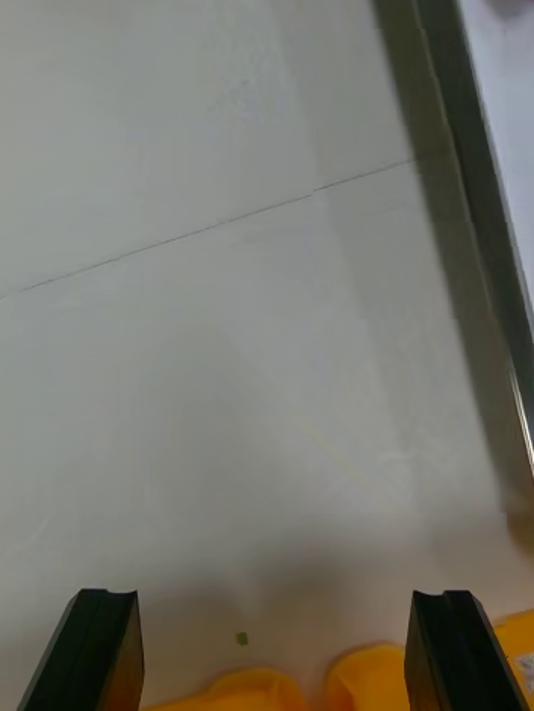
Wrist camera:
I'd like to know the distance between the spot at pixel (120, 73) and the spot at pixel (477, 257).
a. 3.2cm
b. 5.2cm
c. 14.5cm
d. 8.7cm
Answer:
c. 14.5cm
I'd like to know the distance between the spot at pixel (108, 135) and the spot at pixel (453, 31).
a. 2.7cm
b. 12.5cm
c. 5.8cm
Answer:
b. 12.5cm
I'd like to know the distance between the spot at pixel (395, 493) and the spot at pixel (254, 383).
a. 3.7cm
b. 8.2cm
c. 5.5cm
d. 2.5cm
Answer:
b. 8.2cm
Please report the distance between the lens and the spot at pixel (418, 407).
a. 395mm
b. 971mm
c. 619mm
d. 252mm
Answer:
d. 252mm
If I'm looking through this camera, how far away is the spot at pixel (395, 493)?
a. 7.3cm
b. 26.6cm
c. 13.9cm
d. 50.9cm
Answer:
b. 26.6cm
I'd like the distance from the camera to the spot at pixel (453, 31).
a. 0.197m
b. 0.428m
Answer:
a. 0.197m
